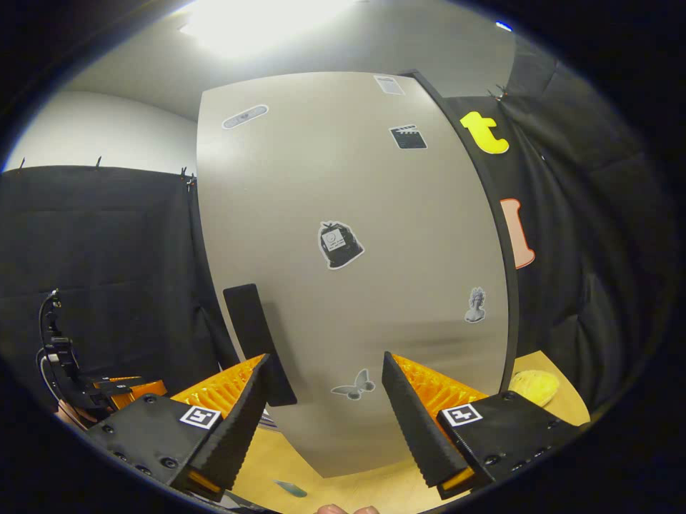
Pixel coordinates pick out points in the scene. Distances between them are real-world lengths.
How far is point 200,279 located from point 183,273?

79 millimeters.

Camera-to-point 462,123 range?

729 millimeters.

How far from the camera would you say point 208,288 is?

643 millimeters.

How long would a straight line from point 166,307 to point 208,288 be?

203 millimeters.

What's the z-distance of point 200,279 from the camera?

646 millimeters.

